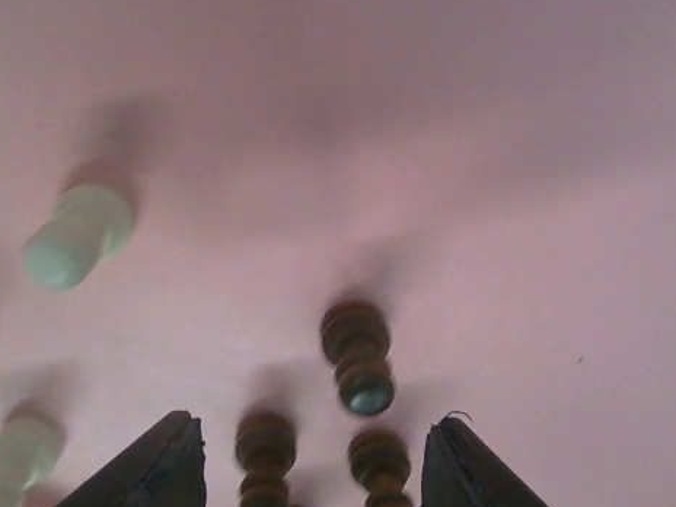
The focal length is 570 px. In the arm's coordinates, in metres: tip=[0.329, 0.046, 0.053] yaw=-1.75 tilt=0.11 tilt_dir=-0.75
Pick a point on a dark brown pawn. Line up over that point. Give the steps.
Dark brown pawn: pixel (265, 437)
Where the gripper would land: (312, 337)
Error right in the image ~ -0.012 m
Error up in the image ~ -0.025 m
Image right, in the arm's axes = (cos(yaw), sin(yaw)) = (cos(-1.75), sin(-1.75)) = (-0.178, -0.984)
Image up, in the arm's axes = (-sin(yaw), cos(yaw)) = (0.984, -0.178)
Move = error right * image right + error up * image up = -0.012 * (-0.178, -0.984) + (-0.025) * (0.984, -0.178) = (-0.022, 0.016) m
New position = tip + move = (0.329, 0.046) + (-0.022, 0.016) = (0.307, 0.062) m
Distance to move = sqrt((-0.022)**2 + 0.016**2) = 0.027 m
Lined up already (within 0.02 m)? 0.027 >= 0.02, so no
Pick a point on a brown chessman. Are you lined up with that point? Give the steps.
Brown chessman: pixel (379, 462)
Where the gripper would land: (312, 337)
Error right in the image ~ 0.016 m
Error up in the image ~ -0.033 m
Image right, in the arm's axes = (cos(yaw), sin(yaw)) = (cos(-1.75), sin(-1.75)) = (-0.178, -0.984)
Image up, in the arm's axes = (-sin(yaw), cos(yaw)) = (0.984, -0.178)
Move = error right * image right + error up * image up = 0.016 * (-0.178, -0.984) + (-0.033) * (0.984, -0.178) = (-0.035, -0.010) m
New position = tip + move = (0.329, 0.046) + (-0.035, -0.010) = (0.294, 0.036) m
Distance to move = sqrt((-0.035)**2 + (-0.010)**2) = 0.036 m
Lined up (within 0.02 m)? 0.036 >= 0.02, so no
